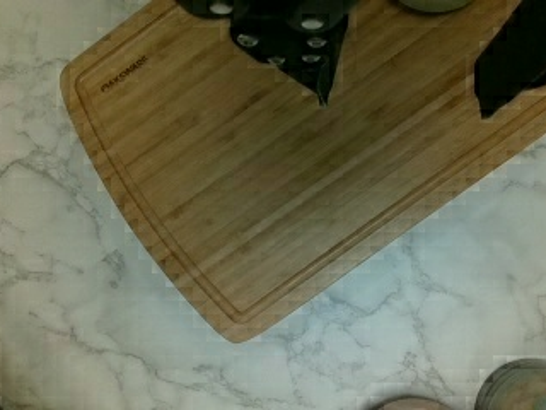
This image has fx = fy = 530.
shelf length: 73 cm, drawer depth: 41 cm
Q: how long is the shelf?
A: the shelf is 73 cm long.
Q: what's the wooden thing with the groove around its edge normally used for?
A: chopping and slicing food
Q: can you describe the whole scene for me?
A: a wooden cutting board lies at an angle on a white marble-look surface with grey veins. two black gripper fingers reach in from the top and right, and parts of a few round objects show at the top and bottom edges.
Q: What is the depth value of the cutting board at x=309, y=161 in centimetres? A rough figure will do.
A: Depth: 45 cm.
Q: Work out how far the surface at x=393, y=284 is from the camera's viewpoint. I need it in centimetres. A rough figure will do.
A: 44 cm or so.
Q: Could you check if the surface at x=241, y=221 is closer to the camera than 30 cm?
A: No
Q: How far back from the lens is the surface at x=133, y=250 in centimetres? A rough figure will do.
A: 48 cm, roughly.
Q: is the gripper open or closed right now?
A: the gripper is open, with a wide gap between its two black fingers.
